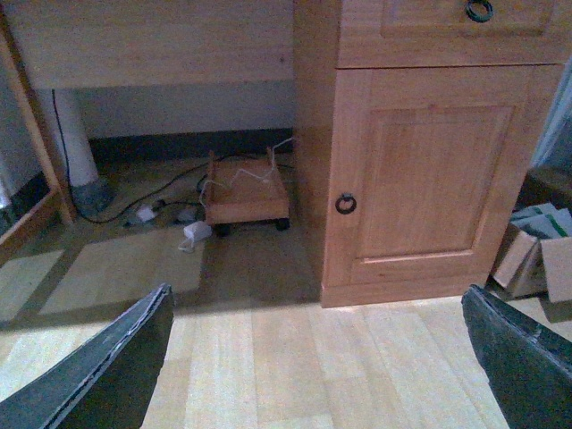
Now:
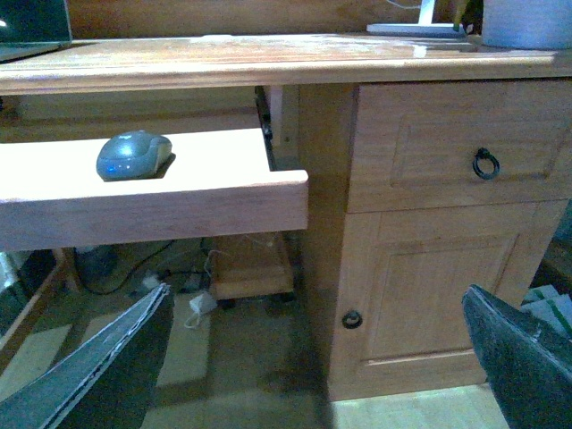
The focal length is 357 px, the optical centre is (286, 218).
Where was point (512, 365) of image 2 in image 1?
on the gripper
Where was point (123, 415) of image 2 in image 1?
on the gripper
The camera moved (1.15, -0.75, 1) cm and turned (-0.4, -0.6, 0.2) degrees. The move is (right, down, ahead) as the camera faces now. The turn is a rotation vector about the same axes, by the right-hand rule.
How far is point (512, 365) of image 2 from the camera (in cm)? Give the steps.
In image 1: it moves with the camera, so can't triangulate
Depth by eye ≈ 8.2 cm
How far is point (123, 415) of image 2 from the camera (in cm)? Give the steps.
In image 1: it moves with the camera, so can't triangulate
Depth by eye ≈ 7.7 cm
